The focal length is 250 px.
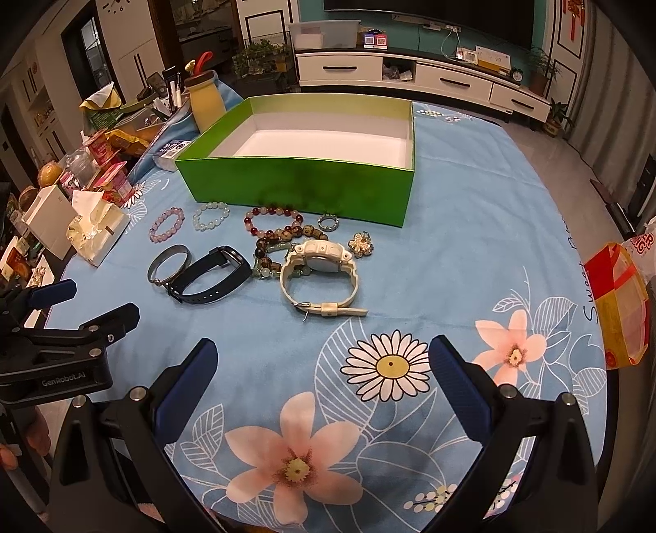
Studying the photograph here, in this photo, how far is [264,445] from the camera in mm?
152

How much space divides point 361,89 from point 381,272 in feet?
6.061

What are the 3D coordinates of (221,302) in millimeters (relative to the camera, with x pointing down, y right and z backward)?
(34, -97, -223)

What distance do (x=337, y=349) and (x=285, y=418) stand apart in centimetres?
6.8

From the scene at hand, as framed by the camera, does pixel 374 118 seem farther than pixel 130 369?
Yes

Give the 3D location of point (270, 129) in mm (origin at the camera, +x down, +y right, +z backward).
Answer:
(-249, -98, -402)

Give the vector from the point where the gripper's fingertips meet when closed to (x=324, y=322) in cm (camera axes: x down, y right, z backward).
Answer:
(1.0, -0.1, -7.7)

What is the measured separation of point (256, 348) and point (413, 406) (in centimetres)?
13.5

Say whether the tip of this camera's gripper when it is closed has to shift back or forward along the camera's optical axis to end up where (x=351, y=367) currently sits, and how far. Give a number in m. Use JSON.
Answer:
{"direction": "forward", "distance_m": 0.054}

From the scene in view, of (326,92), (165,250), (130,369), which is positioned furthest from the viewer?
(326,92)

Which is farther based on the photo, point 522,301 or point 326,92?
point 326,92

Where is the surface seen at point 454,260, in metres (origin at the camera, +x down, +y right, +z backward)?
(-0.006, 0.131, -0.231)

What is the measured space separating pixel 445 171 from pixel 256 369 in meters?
0.339

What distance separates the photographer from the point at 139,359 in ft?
0.625

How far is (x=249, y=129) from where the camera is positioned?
38.7cm

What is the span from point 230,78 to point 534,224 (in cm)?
353.8

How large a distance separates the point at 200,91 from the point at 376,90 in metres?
1.610

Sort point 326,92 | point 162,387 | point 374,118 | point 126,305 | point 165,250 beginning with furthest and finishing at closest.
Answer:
point 326,92 > point 374,118 > point 165,250 > point 126,305 > point 162,387

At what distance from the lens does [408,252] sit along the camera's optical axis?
0.240 meters

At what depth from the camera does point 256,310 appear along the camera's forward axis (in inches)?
8.53

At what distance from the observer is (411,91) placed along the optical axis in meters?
1.446

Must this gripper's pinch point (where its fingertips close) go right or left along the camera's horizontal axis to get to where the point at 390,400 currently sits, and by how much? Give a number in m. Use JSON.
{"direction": "right", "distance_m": 0.049}

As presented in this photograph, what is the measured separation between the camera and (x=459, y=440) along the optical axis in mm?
140

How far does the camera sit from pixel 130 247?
0.909ft

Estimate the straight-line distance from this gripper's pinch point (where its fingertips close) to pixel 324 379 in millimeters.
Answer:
71

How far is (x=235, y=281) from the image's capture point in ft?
0.718

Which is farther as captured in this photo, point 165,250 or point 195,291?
point 165,250
